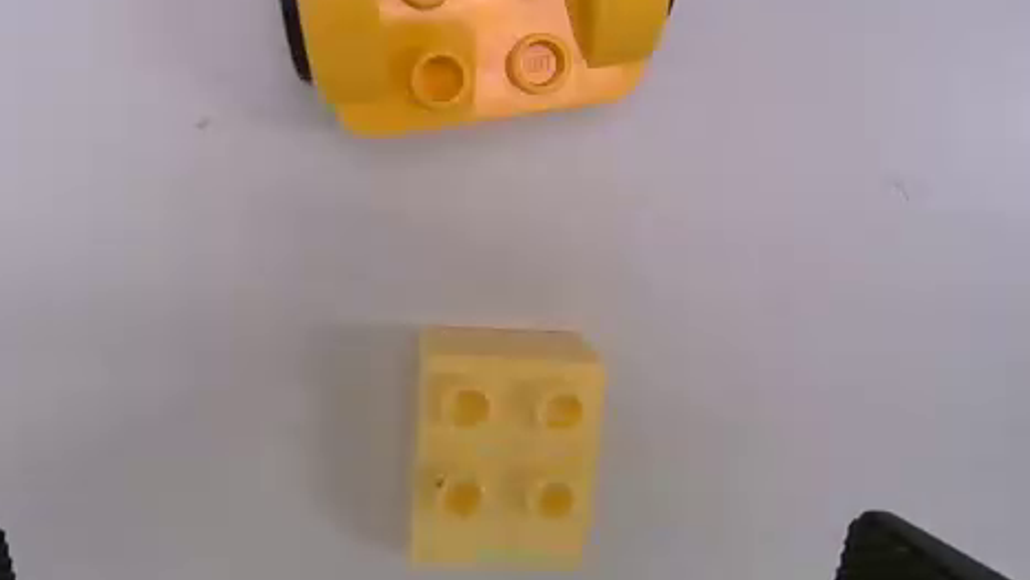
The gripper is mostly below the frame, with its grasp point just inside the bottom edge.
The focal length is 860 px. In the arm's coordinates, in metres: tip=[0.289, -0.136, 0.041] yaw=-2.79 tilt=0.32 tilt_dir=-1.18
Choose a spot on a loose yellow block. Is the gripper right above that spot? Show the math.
Loose yellow block: at (506, 448)
Where the gripper would land: (433, 418)
Offset right in the image: about 0.013 m
Offset up in the image: about -0.006 m
Image right, in the arm's axes = (cos(yaw), sin(yaw)) = (cos(-2.79), sin(-2.79)) = (-0.939, -0.344)
Image up, in the arm's axes = (-sin(yaw), cos(yaw)) = (0.344, -0.939)
Move = offset right * image right + offset up * image up = 0.013 * (-0.939, -0.344) + (-0.006) * (0.344, -0.939) = (-0.014, 0.001) m
Target = tip + move = (0.289, -0.136) + (-0.014, 0.001) = (0.275, -0.135) m
Length of the move = sqrt((-0.014)^2 + 0.001^2) = 0.014 m
Lined up (within 0.02 m)? 0.014 < 0.02, so yes
